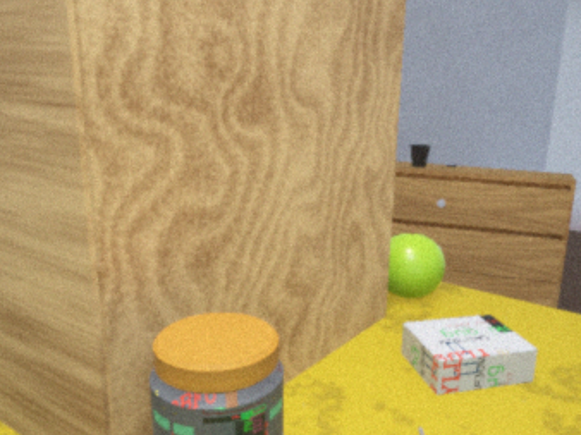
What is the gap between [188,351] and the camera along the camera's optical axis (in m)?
0.269

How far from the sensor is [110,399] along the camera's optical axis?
315 mm

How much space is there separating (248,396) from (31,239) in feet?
0.505

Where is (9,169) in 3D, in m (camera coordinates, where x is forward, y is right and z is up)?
(0.324, -0.153, 0.026)

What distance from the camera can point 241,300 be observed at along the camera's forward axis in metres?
0.388

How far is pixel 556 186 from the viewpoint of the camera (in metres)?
2.032

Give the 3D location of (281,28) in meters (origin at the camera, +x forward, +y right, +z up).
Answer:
(0.375, -0.005, 0.122)

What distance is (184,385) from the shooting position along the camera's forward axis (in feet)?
0.853

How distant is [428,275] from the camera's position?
1.920 feet

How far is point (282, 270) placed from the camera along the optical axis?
42.0cm

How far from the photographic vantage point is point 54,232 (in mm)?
309

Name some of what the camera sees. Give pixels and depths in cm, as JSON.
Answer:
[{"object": "box", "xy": [468, 353], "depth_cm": 43.3}, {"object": "jar", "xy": [215, 427], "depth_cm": 26.0}]
